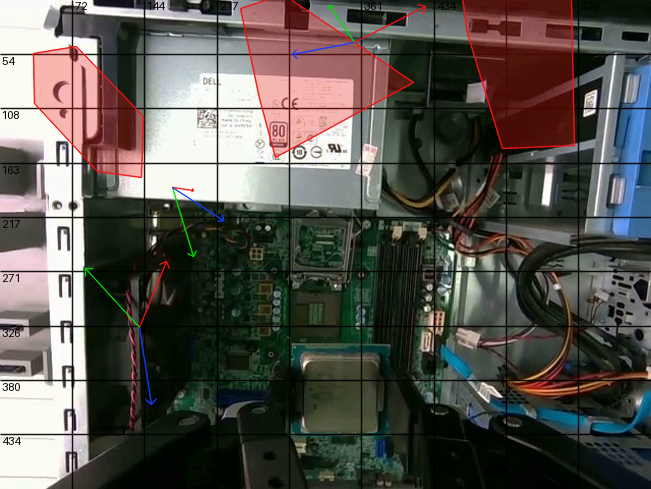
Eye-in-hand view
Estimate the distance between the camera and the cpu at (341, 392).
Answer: approx. 6.1 inches
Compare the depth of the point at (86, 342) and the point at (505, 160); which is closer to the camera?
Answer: the point at (86, 342)
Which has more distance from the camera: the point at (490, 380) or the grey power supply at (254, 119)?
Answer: the point at (490, 380)
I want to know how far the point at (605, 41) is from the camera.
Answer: approx. 7.4 inches
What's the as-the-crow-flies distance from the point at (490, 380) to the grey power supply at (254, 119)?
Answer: approx. 12.7 inches
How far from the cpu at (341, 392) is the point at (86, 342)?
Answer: approx. 4.9 inches
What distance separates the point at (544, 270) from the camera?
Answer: approx. 12.1 inches
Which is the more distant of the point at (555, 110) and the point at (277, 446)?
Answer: the point at (555, 110)
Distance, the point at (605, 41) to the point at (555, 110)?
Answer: approx. 2.3 inches
